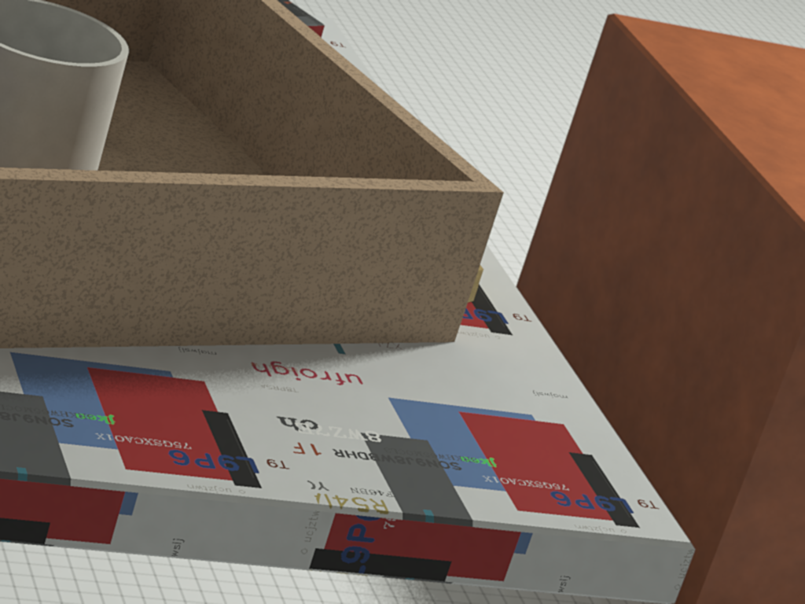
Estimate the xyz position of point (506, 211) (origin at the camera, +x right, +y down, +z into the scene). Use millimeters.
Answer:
(123, -106, 3199)

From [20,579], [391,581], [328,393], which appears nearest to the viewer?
[328,393]

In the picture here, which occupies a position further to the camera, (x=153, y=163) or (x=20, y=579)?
(x=20, y=579)

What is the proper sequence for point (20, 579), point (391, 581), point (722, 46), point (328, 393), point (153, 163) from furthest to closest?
point (722, 46) > point (391, 581) > point (20, 579) > point (153, 163) > point (328, 393)

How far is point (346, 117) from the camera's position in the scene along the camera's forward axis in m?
1.265

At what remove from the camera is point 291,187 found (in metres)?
1.120

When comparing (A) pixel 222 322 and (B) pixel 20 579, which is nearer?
(A) pixel 222 322

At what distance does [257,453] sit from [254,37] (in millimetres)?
326

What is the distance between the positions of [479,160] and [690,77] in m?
0.763

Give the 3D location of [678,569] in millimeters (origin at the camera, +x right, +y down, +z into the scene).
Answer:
(112, 108, 1105)

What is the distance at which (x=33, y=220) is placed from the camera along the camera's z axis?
106.0 centimetres

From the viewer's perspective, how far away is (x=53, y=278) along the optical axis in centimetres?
107.9

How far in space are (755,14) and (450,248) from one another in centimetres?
316.7

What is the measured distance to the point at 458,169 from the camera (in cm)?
119.4

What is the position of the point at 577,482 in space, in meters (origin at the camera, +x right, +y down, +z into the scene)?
(0.072, 0.074, 1.122)

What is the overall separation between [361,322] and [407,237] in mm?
43

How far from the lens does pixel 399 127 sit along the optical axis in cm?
123.0

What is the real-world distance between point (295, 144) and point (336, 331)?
156mm

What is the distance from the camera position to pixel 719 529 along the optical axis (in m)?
2.372

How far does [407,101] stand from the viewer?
3.447 m

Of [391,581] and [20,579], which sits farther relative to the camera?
[391,581]

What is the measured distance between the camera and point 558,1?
4.032 meters

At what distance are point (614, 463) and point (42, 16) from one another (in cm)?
32.3
